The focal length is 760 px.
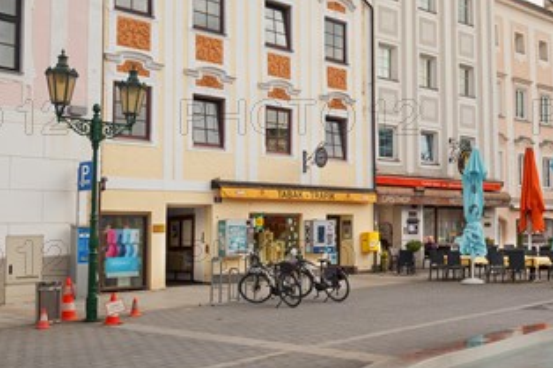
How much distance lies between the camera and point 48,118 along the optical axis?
18.0 m

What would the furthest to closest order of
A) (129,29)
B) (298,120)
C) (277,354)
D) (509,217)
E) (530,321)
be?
1. (509,217)
2. (298,120)
3. (129,29)
4. (530,321)
5. (277,354)

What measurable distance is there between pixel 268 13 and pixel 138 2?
4866mm

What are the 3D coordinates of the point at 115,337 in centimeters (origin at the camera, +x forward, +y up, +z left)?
(1208, -237, 247)

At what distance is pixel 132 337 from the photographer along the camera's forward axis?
39.5ft

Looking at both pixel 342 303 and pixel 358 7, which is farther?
pixel 358 7

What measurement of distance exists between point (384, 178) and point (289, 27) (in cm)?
660

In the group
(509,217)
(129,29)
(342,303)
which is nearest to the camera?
(342,303)

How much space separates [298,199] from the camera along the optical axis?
23804 mm

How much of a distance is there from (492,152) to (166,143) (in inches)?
667

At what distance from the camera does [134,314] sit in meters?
14.8

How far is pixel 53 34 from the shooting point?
18264mm

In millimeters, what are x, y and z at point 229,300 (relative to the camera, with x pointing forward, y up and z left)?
(17422, -2632, 1035)

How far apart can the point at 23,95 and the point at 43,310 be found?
602 cm

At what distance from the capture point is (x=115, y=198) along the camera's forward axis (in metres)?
19.7

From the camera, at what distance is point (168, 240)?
23210 mm

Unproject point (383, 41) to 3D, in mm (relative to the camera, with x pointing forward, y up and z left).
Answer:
(28480, 5447, -4067)

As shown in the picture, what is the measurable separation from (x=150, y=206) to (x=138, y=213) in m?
0.37

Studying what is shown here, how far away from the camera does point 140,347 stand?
10901 mm

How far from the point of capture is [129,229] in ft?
65.8

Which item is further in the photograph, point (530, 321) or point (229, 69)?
point (229, 69)

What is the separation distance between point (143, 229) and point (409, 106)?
42.3 feet

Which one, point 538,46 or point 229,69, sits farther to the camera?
point 538,46
